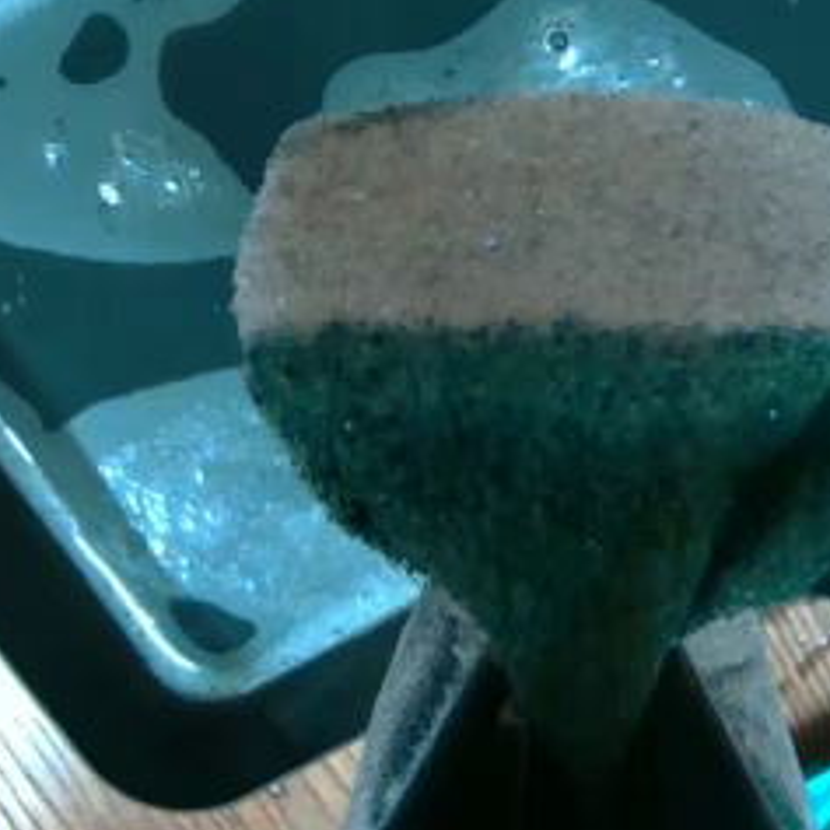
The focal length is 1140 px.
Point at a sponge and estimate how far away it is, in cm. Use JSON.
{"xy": [632, 334], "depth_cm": 6.9}
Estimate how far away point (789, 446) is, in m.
0.075
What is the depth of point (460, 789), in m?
0.066
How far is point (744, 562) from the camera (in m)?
0.078
